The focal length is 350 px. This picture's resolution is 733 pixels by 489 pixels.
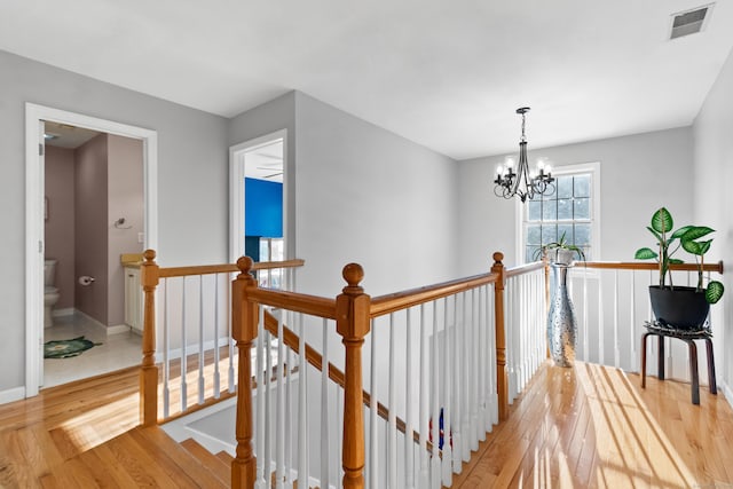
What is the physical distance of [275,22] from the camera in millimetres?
2133

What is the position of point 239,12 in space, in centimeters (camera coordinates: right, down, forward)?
(-73, -134, 204)

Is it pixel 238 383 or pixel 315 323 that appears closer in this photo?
pixel 238 383

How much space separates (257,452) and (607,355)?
4.45 metres

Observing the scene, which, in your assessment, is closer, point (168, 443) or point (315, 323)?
point (168, 443)

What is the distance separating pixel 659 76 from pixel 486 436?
3.02m

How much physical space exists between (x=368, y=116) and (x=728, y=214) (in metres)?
2.98

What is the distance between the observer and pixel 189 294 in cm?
348

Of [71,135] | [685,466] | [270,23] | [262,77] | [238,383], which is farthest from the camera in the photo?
[71,135]

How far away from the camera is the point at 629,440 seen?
195 cm

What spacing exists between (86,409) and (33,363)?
63 centimetres

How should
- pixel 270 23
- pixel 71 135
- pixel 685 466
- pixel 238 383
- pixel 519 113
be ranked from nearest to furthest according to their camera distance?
1. pixel 238 383
2. pixel 685 466
3. pixel 270 23
4. pixel 519 113
5. pixel 71 135

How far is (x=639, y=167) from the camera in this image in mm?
4199

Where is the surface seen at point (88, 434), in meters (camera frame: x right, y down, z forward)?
(-1.61, 1.10, 2.06)

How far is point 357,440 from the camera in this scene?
104 centimetres

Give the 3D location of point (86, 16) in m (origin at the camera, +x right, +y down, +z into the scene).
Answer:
(-1.65, -1.35, 2.09)

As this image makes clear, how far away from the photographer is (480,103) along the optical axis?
10.9 feet

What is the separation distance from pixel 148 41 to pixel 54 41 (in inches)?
24.7

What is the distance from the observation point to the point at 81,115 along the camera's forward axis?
2.79 meters

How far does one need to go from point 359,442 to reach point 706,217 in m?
3.87

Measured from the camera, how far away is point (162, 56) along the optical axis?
99.9 inches

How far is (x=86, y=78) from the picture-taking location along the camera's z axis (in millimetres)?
2832
